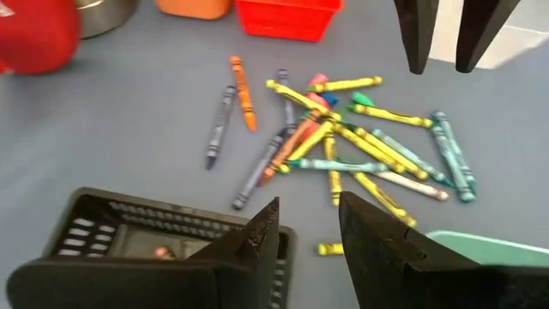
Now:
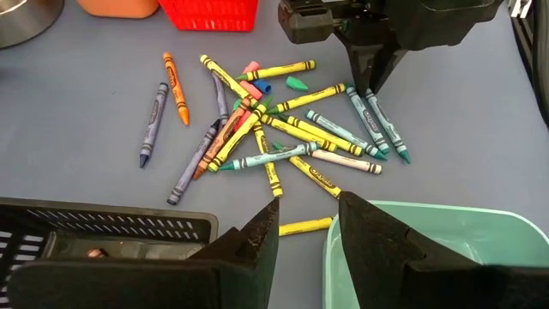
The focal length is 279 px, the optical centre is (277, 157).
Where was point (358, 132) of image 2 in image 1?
[425, 156]
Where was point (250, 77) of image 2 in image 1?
[318, 89]
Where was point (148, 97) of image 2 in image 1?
[215, 99]
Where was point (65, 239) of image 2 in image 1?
[134, 233]
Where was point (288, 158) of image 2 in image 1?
[353, 173]
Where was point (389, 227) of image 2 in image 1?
on the gripper
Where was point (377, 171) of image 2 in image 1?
[442, 198]
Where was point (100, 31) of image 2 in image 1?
[172, 29]
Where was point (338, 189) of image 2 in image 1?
[403, 210]
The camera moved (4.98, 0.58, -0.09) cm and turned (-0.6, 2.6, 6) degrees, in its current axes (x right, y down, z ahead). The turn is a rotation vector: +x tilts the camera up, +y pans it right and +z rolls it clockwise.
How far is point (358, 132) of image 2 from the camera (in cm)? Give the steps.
In image 1: (425, 156)
Lens distortion: small
Corrected for the turn = (425, 156) rotated by (0.6, -2.6, -6) degrees = (408, 139)
Shift in x = 408 - 358 = 50 px
Pixels from centre = 408 - 277 = 131 px
Depth = (focal length · move right - pixels from centre · move ahead) / shift = (279 · 4.98 - 131 · (-0.09)) / 50 = (1389.42 - (-11.79)) / 50 = 1401.21 / 50 = 28.0 cm
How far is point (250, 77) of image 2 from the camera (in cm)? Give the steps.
In image 1: (318, 89)
Lens distortion: small
Corrected for the turn = (318, 89) rotated by (0.6, -2.6, -6) degrees = (298, 83)
Shift in x = 298 - 250 = 48 px
Pixels from centre = 298 - 277 = 21 px
Depth = (focal length · move right - pixels from centre · move ahead) / shift = (279 · 4.98 - 21 · (-0.09)) / 48 = (1389.42 - (-1.89)) / 48 = 1391.31 / 48 = 29.0 cm
